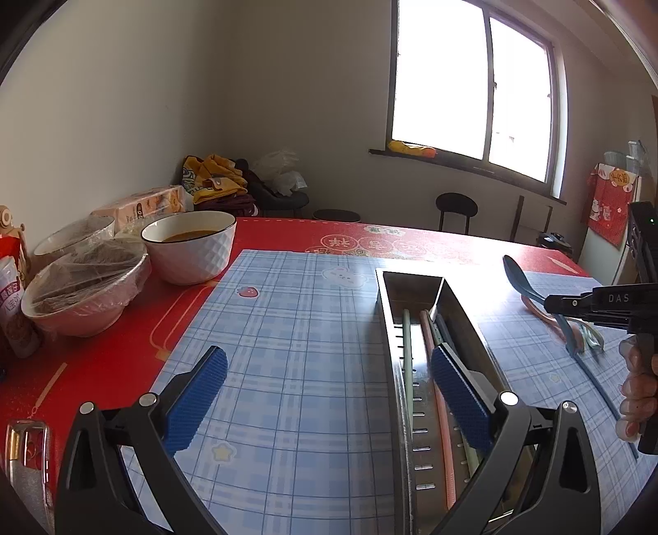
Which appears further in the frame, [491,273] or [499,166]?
[499,166]

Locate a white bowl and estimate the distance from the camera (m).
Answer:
[193, 251], 0.278 m

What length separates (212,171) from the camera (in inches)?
32.64

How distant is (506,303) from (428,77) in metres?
1.44

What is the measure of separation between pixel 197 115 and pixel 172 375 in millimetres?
1055

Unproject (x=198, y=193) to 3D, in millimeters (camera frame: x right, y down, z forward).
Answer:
(-390, -244, 672)

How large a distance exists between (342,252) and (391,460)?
0.35 metres

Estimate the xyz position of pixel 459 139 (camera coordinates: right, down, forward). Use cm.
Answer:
(80.7, -81.5, 122.7)

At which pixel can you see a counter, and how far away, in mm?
[123,362], 177 mm

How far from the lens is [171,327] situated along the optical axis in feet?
0.77

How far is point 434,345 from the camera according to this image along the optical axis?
0.24 meters

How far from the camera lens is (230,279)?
0.34m

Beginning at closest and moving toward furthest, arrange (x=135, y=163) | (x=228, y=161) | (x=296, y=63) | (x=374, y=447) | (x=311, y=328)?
(x=374, y=447)
(x=311, y=328)
(x=135, y=163)
(x=228, y=161)
(x=296, y=63)

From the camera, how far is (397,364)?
16.8 centimetres

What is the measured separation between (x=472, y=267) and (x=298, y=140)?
105.0 centimetres

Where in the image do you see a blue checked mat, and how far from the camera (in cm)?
(287, 350), 22.9 cm

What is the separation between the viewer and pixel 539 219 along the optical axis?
1276mm

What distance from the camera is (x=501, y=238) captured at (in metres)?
1.35

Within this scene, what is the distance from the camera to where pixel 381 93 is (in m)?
1.03

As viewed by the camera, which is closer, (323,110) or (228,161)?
(228,161)
